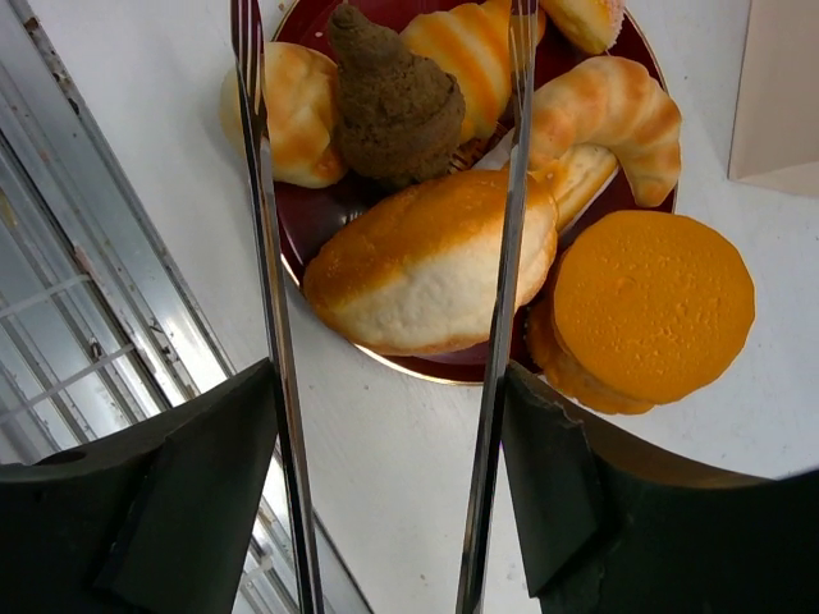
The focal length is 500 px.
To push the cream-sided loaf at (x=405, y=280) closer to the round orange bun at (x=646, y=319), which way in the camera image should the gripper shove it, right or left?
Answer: Right
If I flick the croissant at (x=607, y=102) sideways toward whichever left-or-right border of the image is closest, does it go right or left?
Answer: Right
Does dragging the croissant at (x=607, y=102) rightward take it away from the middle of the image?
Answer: Yes
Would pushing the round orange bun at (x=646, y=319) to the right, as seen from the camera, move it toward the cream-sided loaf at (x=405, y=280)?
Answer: No
